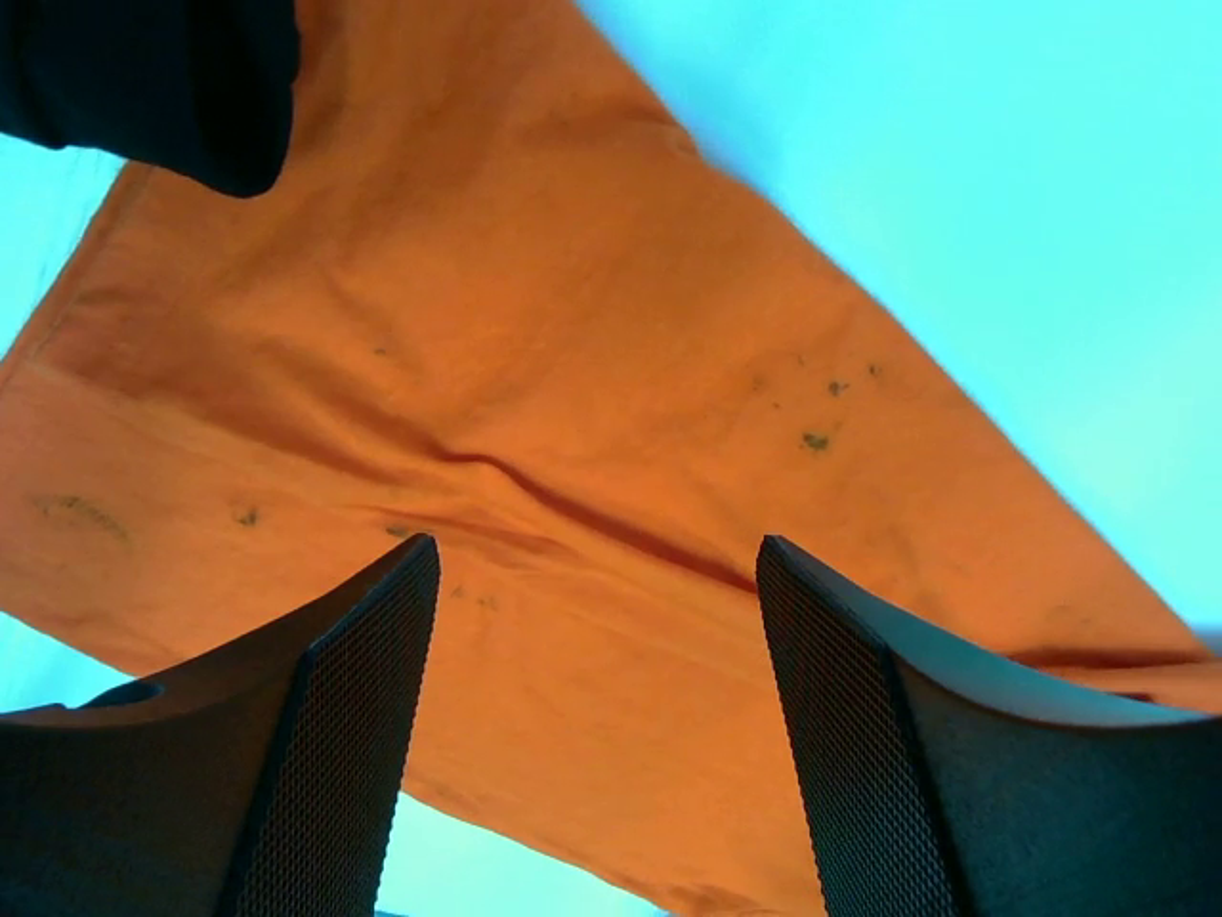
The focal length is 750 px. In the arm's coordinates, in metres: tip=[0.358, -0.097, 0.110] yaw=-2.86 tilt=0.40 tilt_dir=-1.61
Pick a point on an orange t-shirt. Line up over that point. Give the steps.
Orange t-shirt: at (499, 325)
Spot straight below the gripper: (557, 374)
Error right in the picture ≈ -0.017 m
Error up in the picture ≈ 0.016 m
Picture right, in the arm's axes = (cos(yaw), sin(yaw)) = (cos(-2.86), sin(-2.86)) = (-0.961, -0.278)
Picture up, in the arm's axes = (-sin(yaw), cos(yaw)) = (0.278, -0.961)
Move = error right × picture right + error up × picture up = -0.017 × (-0.961, -0.278) + 0.016 × (0.278, -0.961) = (0.021, -0.011) m
New position = tip + move = (0.358, -0.097) + (0.021, -0.011) = (0.379, -0.108) m
Length of the move = √(0.021² + (-0.011)²) = 0.024 m
Lined up before moving (within 0.02 m)? 0.024 ≥ 0.02, so no
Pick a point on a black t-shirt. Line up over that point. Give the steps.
Black t-shirt: at (172, 85)
Spot straight below the gripper: (557, 374)
Error right in the picture ≈ -0.076 m
Error up in the picture ≈ 0.082 m
Picture right, in the arm's axes = (cos(yaw), sin(yaw)) = (cos(-2.86), sin(-2.86)) = (-0.961, -0.278)
Picture up, in the arm's axes = (-sin(yaw), cos(yaw)) = (0.278, -0.961)
Move = error right × picture right + error up × picture up = -0.076 × (-0.961, -0.278) + 0.082 × (0.278, -0.961) = (0.096, -0.058) m
New position = tip + move = (0.358, -0.097) + (0.096, -0.058) = (0.454, -0.155) m
Length of the move = √(0.096² + (-0.058)²) = 0.112 m
Lined up before moving (within 0.02 m)? 0.112 ≥ 0.02, so no
